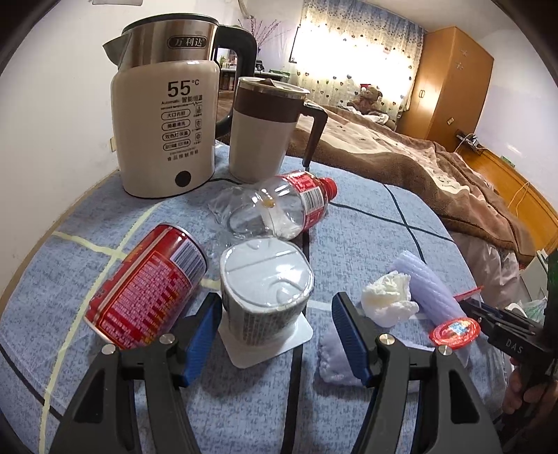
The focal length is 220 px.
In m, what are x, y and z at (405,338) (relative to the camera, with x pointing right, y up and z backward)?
(0.113, -0.086, -0.149)

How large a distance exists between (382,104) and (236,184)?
2.674m

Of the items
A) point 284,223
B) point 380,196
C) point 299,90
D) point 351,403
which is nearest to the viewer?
point 351,403

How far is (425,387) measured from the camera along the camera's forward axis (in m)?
0.052

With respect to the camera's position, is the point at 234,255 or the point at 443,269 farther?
the point at 443,269

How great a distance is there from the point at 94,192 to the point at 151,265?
8.73 inches

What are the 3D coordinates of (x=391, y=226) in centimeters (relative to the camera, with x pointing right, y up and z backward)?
(16.0, 1.9, -26.8)

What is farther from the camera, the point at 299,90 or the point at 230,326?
the point at 299,90

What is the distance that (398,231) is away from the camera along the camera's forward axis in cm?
26.4

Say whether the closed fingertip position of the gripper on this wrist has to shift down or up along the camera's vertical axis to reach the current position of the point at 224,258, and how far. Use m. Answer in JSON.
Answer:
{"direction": "up", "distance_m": 0.025}

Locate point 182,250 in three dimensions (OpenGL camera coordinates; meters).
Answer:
(-0.057, -0.006, -0.123)

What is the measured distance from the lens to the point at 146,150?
18.6 centimetres

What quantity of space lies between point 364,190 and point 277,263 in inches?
10.83

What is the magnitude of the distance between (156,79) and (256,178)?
0.179 metres

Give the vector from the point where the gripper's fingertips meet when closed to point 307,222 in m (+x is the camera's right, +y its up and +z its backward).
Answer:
(0.028, 0.050, -0.058)

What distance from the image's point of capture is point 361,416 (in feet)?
0.329

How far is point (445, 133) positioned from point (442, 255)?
2.070m

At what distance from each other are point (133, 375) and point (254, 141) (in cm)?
24.9

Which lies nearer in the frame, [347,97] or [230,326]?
[230,326]

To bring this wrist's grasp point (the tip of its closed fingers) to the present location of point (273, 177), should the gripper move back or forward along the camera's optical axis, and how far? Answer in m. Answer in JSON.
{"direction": "forward", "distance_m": 0.053}

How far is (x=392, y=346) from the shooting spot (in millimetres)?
68

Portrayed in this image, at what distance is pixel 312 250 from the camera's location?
20.6 centimetres

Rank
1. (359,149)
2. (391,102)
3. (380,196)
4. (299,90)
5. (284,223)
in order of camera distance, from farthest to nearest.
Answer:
(391,102)
(359,149)
(380,196)
(299,90)
(284,223)

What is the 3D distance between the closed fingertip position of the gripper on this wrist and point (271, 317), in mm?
34

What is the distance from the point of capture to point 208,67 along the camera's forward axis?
0.546 feet

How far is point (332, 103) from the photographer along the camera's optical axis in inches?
83.93

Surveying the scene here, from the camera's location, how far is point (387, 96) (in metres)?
1.888
